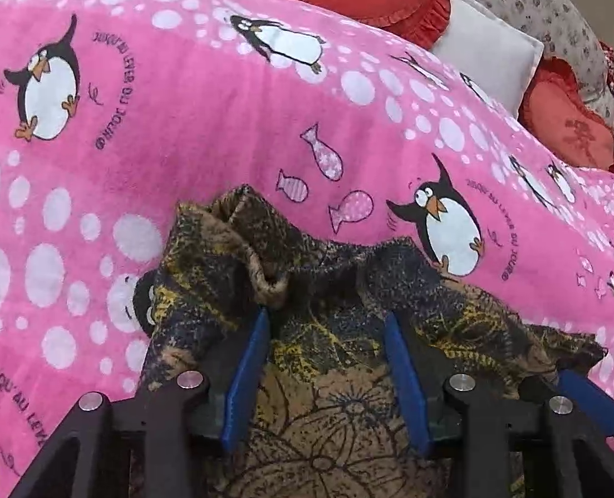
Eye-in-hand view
Q: Work out which of the patterned garment located at x=328, y=401 and the surface at x=417, y=240 is closer to the camera.
A: The patterned garment located at x=328, y=401.
Q: How far is the pink penguin blanket located at x=195, y=123 from where the picture was taken?
A: Roughly 11.4 cm.
Q: How far back from the lens is the surface at x=187, y=128?
A: Roughly 11.3 cm.
Q: Between the surface at x=264, y=459 and the surface at x=288, y=68, how much farther out is the latter?
A: Roughly 4.6 cm.
